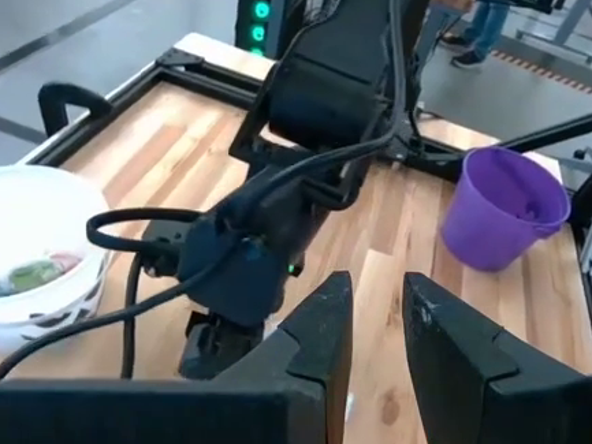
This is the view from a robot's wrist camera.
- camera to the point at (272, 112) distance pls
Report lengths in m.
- 0.275 meters
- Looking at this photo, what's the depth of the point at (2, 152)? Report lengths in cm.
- 180.6 centimeters
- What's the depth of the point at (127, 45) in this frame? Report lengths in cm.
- 251.0 centimeters
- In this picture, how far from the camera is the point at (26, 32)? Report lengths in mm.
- 2424 millimeters
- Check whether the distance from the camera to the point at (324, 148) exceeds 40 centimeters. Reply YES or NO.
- NO
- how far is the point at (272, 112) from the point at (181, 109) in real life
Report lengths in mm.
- 487 millimeters
